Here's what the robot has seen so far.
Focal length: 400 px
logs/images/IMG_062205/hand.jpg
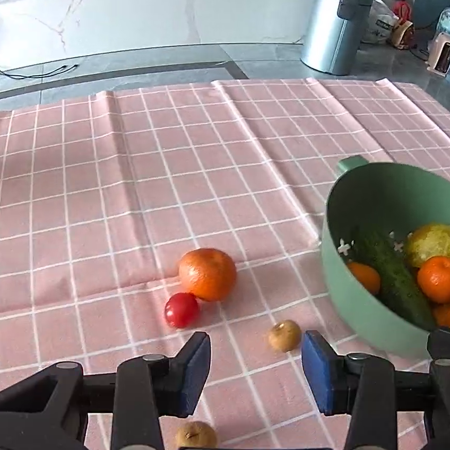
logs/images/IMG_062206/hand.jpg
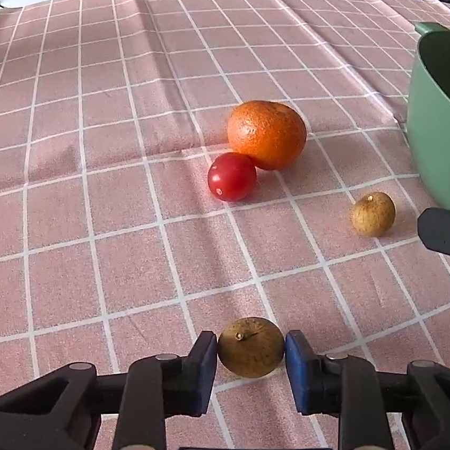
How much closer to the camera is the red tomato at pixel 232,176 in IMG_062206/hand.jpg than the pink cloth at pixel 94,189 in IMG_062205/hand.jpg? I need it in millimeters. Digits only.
178

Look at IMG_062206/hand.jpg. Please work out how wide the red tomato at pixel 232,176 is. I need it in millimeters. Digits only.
28

